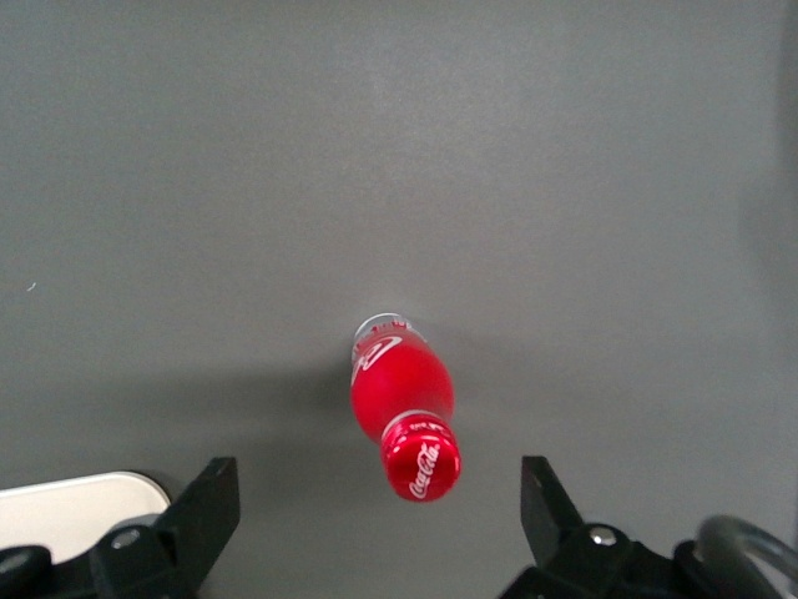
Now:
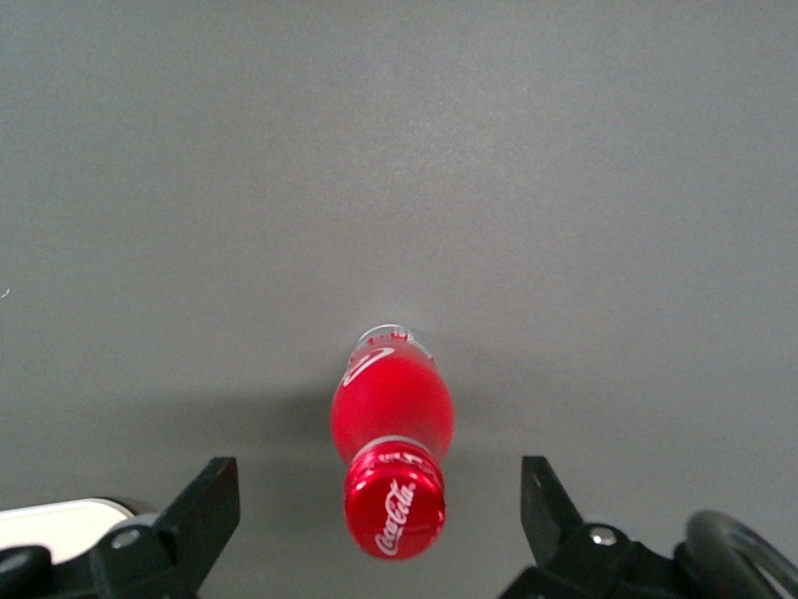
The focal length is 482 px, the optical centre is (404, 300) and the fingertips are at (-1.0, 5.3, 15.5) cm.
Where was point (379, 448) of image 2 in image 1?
[406, 420]
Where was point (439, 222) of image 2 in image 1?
[432, 223]
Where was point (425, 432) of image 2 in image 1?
[438, 407]
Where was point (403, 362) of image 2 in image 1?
[412, 350]
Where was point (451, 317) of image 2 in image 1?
[443, 306]
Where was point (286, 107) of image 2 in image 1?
[293, 117]
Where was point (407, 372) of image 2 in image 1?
[417, 358]
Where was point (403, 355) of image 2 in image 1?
[410, 343]
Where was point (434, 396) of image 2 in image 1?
[440, 378]
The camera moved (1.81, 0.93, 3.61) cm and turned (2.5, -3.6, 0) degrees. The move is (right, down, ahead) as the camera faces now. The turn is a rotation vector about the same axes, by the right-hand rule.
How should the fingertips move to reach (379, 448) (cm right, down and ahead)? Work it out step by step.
In image 1: (406, 420)
Lens distortion: small
Without the rotation = (406, 420) rotated by (-2.5, 3.6, 0) degrees = (437, 443)
Disparity in x = 437 − 379 = 58 px
Pixels from centre = 437 − 404 = 33 px
Depth = (focal length × move right − pixels from centre × move ahead) / disparity = (482 × 1.81 − 33 × 3.61) / 58 = (872.42 − 119.13) / 58 = 753.29 / 58 = 13.0 cm
Right of the camera = (x − centre x) × depth / focal length = (379 − 404) × 13.0 / 482 = -0.7 cm
Down from the camera = (y − centre y) × depth / focal length = (448 − 300) × 13.0 / 482 = 4.0 cm
From the fingertips = (right, down, depth) − fingertips = (-0.7, 4.0, 13.0) − (-1.0, 5.3, 15.5) = (0.3, -1.3, -2.5) cm
Between the fingers? maybe
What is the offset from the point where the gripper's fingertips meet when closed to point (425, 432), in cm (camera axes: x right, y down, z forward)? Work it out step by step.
In image 1: (438, 407)
Lens distortion: small
Without the rotation = (438, 407) rotated by (-2.5, 3.6, 0) degrees = (469, 430)
Disparity in x = 469 − 425 = 44 px
Pixels from centre = 469 − 404 = 65 px
Depth = (focal length × move right − pixels from centre × move ahead) / disparity = (482 × 1.81 − 65 × 3.61) / 44 = (872.42 − 234.65) / 44 = 637.77 / 44 = 14.5 cm
Right of the camera = (x − centre x) × depth / focal length = (425 − 404) × 14.5 / 482 = 0.6 cm
Down from the camera = (y − centre y) × depth / focal length = (432 − 300) × 14.5 / 482 = 4.0 cm
From the fingertips = (right, down, depth) − fingertips = (0.6, 4.0, 14.5) − (-1.0, 5.3, 15.5) = (1.6, -1.3, -1.0) cm
Between the fingers? maybe
